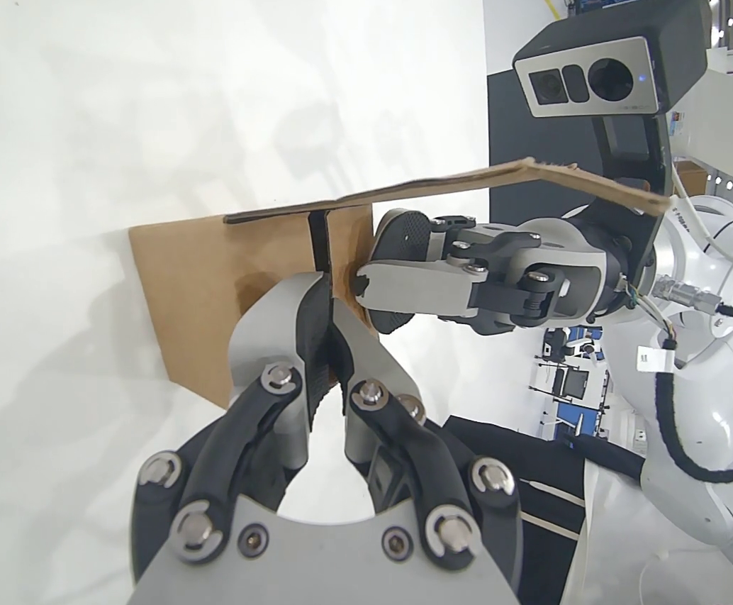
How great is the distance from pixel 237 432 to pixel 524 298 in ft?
0.44

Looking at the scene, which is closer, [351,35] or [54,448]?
[54,448]

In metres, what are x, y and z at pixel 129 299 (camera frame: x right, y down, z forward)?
(-0.114, -0.001, 0.150)

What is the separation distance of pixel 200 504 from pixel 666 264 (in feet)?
0.81

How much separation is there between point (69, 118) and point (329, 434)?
0.889 ft

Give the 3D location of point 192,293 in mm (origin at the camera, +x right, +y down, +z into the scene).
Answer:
(-72, -4, 132)

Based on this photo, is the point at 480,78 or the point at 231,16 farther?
the point at 480,78

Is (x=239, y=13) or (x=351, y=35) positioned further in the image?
(x=351, y=35)

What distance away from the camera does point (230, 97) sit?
183mm

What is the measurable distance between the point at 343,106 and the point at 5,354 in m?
0.26

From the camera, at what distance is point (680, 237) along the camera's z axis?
19.8 centimetres

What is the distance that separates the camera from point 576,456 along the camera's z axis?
733 mm

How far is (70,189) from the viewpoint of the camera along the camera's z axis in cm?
12.6

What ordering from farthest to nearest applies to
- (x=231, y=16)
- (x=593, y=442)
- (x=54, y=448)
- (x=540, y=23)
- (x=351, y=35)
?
(x=540, y=23), (x=593, y=442), (x=351, y=35), (x=231, y=16), (x=54, y=448)

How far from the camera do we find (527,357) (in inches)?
215.43

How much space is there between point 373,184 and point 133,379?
24.2 cm

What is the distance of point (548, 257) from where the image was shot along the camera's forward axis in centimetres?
16.2

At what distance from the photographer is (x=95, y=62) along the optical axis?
12.7 centimetres

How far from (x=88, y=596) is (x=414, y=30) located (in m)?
0.49

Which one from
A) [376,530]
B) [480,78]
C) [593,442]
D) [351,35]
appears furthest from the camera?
[593,442]

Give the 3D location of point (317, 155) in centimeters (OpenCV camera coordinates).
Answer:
(-3.5, -10.7, 24.5)

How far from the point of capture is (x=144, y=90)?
14.6 centimetres

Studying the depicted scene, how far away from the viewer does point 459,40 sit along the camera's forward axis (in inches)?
16.50
